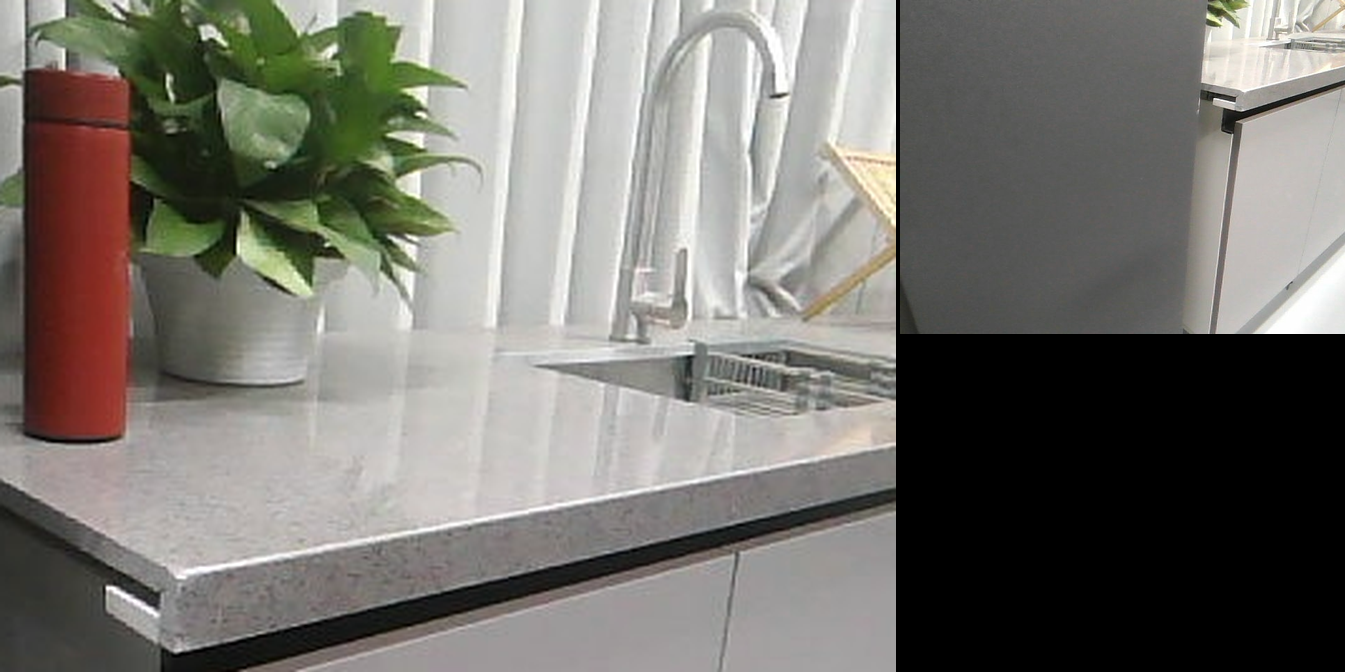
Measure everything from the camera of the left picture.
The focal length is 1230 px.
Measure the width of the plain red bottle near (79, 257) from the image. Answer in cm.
6.8cm
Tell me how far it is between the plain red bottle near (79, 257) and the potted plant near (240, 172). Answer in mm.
224mm
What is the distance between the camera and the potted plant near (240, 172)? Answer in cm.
100.1cm
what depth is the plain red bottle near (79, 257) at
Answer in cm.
82.0cm
